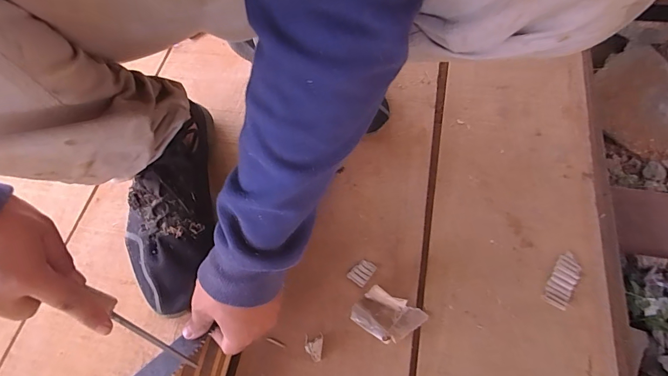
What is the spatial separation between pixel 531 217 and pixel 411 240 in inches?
5.77

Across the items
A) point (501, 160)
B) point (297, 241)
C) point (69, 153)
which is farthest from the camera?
point (501, 160)

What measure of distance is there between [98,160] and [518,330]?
0.435m

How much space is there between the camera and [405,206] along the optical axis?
48.9 centimetres

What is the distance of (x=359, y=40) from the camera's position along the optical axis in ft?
0.661

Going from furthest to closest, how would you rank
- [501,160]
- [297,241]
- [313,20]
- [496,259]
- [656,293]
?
[656,293], [501,160], [496,259], [297,241], [313,20]

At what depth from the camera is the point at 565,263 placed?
1.388 feet

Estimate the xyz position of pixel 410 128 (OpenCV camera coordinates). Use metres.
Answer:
(0.110, -0.086, 0.546)

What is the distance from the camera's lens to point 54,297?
301 mm

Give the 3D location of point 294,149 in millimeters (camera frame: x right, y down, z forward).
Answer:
(-26, -26, 251)

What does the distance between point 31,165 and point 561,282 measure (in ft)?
1.636

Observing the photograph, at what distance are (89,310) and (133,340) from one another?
3.30 inches

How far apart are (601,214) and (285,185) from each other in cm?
40.9

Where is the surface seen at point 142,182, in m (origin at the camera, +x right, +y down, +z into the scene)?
(-0.198, -0.006, 0.389)

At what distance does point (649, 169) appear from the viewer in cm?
139.2

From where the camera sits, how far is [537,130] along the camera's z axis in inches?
20.30

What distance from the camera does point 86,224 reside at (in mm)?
457

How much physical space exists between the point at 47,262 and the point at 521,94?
1.961 feet

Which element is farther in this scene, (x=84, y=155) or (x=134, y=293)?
(x=134, y=293)

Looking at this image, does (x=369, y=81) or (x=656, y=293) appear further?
(x=656, y=293)

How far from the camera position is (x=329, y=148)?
0.260m

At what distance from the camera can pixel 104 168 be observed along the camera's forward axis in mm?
321
